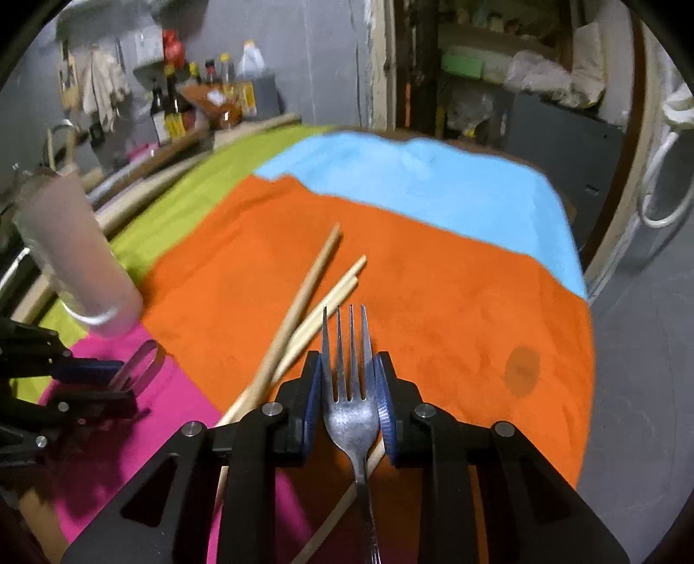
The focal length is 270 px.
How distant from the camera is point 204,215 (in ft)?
0.79

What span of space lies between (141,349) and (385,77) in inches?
27.04

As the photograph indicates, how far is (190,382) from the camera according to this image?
0.421 ft

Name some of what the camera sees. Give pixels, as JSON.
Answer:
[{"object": "jug", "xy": [251, 65]}]

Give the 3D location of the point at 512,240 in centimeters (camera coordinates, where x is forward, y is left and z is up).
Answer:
(17.7, -13.2, 3.9)

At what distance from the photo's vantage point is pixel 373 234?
196 mm

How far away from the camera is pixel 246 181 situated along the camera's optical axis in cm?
26.5

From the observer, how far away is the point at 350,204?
8.82 inches

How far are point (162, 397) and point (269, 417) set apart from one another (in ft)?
0.32

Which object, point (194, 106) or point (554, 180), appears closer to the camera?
point (194, 106)

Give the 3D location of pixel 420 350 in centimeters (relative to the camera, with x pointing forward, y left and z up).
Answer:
(13.4, -4.0, -3.2)

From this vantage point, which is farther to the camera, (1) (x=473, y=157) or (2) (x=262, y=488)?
(1) (x=473, y=157)

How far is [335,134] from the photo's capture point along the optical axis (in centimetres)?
35.0

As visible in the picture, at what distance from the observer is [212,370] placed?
5.26 inches

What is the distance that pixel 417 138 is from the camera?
0.33m

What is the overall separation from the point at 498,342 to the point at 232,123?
772 mm

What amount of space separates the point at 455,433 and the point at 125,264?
1.033 feet

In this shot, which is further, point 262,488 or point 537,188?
point 537,188
